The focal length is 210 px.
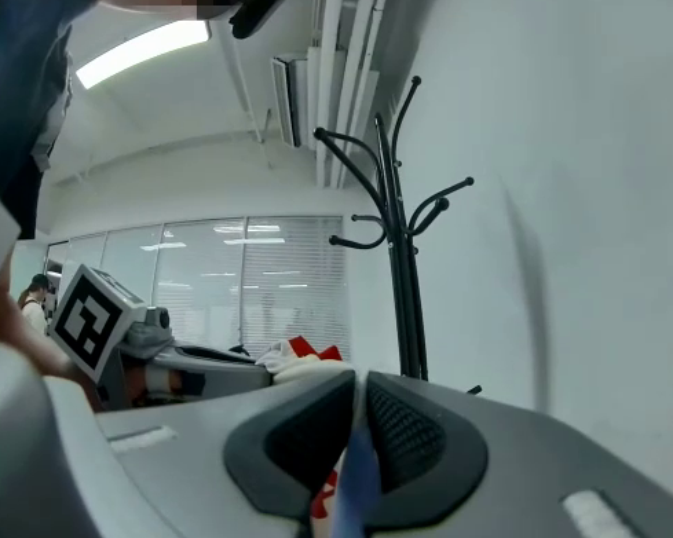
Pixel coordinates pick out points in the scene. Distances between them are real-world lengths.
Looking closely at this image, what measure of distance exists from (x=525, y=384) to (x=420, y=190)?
3.320 ft

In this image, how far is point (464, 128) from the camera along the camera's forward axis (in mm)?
630

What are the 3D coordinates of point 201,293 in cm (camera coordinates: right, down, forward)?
(-149.1, 26.5, 213.6)

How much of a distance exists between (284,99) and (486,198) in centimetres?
179.9

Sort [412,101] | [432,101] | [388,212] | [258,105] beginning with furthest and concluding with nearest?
[258,105]
[412,101]
[432,101]
[388,212]

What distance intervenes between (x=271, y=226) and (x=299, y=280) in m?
0.706

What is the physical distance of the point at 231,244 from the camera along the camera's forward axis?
2278mm

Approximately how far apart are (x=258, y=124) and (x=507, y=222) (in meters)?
2.566

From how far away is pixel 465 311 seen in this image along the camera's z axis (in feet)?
2.292

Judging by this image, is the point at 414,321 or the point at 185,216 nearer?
the point at 414,321

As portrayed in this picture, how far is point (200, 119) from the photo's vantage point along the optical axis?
2.120 metres

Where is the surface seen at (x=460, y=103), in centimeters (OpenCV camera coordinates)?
(47.7, -67.8, 62.3)

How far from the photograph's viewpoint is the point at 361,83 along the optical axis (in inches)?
48.00

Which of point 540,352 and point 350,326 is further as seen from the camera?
point 350,326

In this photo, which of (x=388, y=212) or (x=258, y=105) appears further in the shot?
(x=258, y=105)

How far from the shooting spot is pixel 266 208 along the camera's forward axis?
2377mm

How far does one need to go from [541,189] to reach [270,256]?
2.256m

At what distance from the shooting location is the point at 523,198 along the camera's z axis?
1.381 ft

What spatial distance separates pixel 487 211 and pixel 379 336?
5.251 ft

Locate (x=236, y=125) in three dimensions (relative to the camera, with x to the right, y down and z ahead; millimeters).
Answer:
(-1295, -1769, 2239)

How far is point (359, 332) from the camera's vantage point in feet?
6.479

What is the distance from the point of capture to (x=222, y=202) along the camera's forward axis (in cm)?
237.9

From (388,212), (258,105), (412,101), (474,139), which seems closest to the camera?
(388,212)
